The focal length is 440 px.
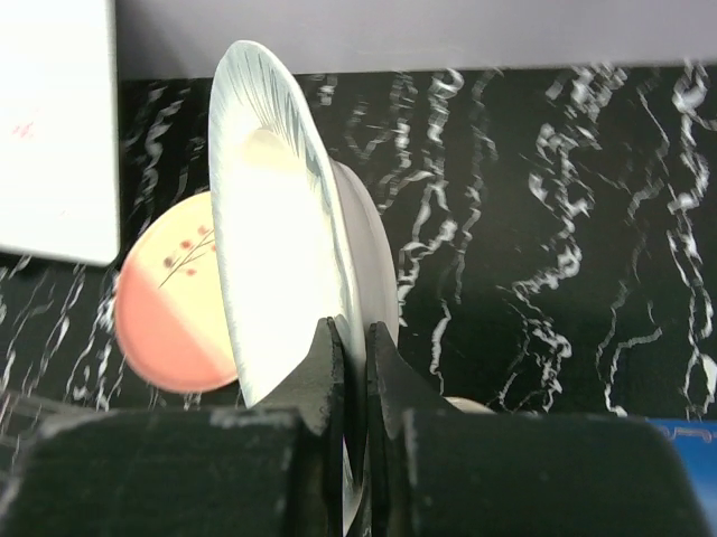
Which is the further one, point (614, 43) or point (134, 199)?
point (134, 199)

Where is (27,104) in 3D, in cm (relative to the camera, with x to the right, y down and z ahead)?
(-35.5, -17.9, 45.9)

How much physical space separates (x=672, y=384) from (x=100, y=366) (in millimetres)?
520

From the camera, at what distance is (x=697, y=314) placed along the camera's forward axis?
33.0 cm

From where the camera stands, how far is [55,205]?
0.477m

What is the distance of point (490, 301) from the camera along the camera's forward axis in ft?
1.225

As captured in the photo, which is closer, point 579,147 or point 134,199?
point 579,147

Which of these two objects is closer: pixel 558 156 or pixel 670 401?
pixel 670 401

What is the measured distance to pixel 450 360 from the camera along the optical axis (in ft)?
1.200

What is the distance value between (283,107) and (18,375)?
50.6cm

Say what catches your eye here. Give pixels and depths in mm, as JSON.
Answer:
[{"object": "white plate", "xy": [280, 235], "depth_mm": 217}]

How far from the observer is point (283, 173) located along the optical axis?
0.197 meters

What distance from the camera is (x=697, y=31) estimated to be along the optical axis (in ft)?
1.219

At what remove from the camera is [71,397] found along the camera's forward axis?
0.449 metres

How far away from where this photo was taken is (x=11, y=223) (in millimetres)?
495

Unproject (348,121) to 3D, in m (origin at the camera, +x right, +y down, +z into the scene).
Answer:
(-0.015, -0.164, 0.472)

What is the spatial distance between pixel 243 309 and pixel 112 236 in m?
0.304

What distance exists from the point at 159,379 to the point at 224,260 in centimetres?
23.0
